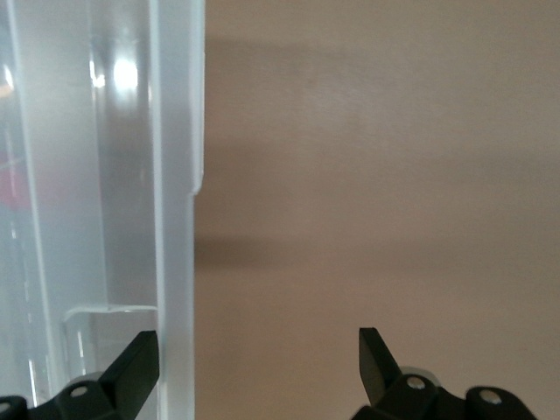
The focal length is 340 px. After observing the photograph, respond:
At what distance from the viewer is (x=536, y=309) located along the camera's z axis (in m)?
0.360

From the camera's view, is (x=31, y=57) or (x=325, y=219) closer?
(x=31, y=57)

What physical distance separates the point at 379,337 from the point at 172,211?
10.7 cm

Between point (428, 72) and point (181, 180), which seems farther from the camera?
point (428, 72)

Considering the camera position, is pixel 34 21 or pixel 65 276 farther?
pixel 65 276

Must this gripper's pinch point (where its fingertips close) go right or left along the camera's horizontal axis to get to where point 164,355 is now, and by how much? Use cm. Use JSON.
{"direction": "left", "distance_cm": 4.6}

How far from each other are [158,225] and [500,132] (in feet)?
1.014

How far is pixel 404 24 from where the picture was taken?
279mm

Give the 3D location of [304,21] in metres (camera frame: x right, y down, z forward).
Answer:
(0.018, -0.153, 0.272)

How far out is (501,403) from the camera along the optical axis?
0.299 feet

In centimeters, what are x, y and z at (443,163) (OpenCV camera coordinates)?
(14.9, -4.5, 31.1)

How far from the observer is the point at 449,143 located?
0.308m

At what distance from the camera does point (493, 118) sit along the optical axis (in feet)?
1.002

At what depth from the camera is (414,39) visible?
0.927 ft

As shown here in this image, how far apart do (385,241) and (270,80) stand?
7.10 inches

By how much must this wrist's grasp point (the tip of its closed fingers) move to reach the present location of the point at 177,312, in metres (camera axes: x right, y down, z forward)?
(-0.040, -0.010, 0.001)

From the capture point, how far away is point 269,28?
27.0 cm

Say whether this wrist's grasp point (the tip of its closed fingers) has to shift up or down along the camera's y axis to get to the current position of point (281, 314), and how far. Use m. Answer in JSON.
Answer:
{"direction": "down", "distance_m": 0.042}

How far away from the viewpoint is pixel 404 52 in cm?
28.4

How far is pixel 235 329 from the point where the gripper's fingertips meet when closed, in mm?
182

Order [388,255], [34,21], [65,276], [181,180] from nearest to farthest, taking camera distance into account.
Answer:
[181,180] → [34,21] → [65,276] → [388,255]

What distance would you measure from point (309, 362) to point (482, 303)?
0.192 meters

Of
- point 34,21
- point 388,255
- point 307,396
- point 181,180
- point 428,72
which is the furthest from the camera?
point 307,396

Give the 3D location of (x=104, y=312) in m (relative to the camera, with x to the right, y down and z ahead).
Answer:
(-0.133, 0.076, 0.251)

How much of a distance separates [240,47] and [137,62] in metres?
0.084

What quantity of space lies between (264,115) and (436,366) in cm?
32.0

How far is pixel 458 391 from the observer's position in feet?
1.238
